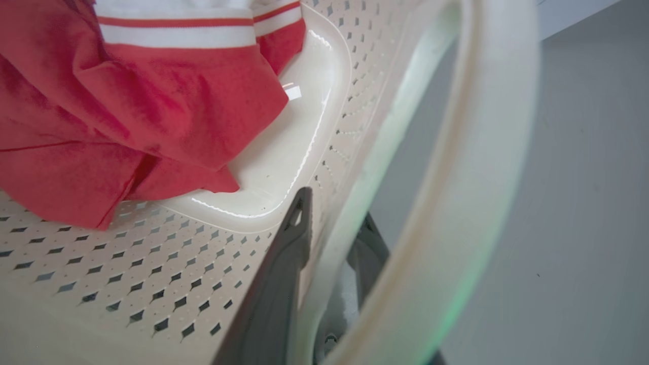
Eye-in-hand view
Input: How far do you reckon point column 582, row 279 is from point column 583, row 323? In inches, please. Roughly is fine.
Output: 3in
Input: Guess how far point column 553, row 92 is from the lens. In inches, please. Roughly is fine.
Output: 16in
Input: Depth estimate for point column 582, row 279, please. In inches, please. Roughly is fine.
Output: 15in
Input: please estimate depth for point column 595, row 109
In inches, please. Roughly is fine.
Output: 16in
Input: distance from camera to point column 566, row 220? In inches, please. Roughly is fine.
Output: 16in
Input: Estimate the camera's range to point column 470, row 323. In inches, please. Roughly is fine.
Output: 15in
